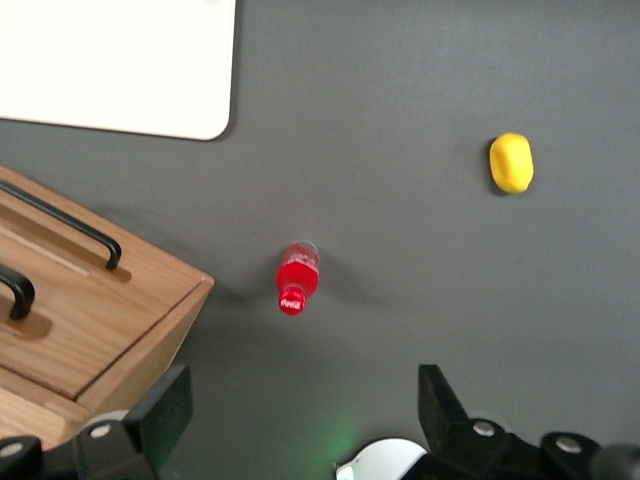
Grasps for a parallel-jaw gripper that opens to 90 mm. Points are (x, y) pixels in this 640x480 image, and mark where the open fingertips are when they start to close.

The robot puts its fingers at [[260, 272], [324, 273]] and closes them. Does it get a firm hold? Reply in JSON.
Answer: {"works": false, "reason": "slips"}

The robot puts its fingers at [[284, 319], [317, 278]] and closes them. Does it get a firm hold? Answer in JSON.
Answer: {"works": true}

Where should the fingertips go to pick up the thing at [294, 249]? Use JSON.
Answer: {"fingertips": [[261, 292], [322, 280]]}

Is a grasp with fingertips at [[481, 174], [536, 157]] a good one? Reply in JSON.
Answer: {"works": true}

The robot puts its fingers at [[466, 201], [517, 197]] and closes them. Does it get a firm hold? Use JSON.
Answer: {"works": false, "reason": "slips"}

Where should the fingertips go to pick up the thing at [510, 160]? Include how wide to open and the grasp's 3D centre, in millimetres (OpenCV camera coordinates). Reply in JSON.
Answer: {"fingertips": [[477, 168], [538, 156]], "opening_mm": 87, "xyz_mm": [256, -109, 536]}

